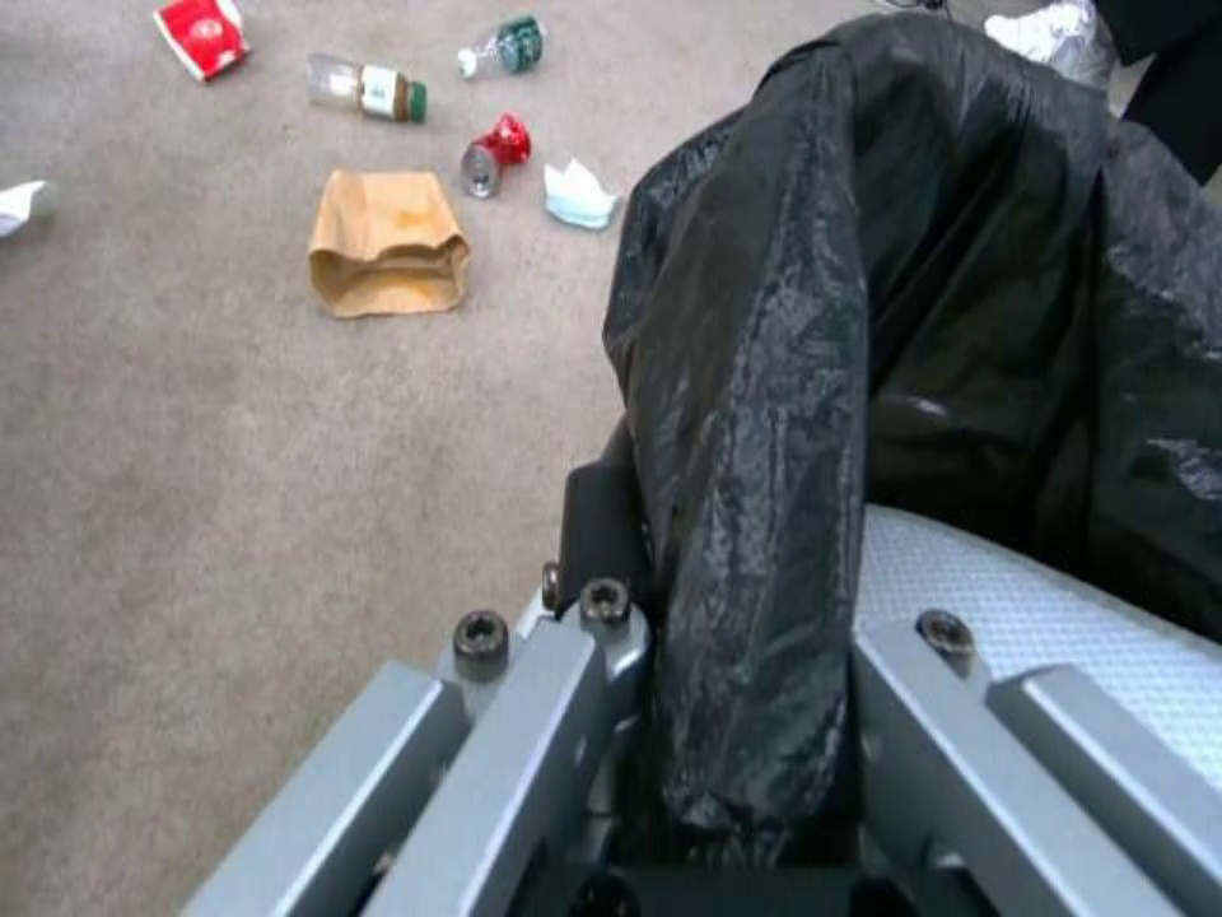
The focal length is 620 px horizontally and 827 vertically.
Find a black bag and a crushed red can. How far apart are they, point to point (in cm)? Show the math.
Black bag: at (927, 237), depth ≈ 16.6 cm
Crushed red can: at (503, 148), depth ≈ 88.7 cm
Gap in the image plane ≈ 37.6 cm
Depth gap = 88.7 − 16.6 = 72.1 cm
Total distance = √(gap in the image plane² + depth gap²) = √(37.6² + 72.1²) = 81.3 cm
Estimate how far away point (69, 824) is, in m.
0.413
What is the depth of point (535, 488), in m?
0.626
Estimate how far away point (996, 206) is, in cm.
16.5
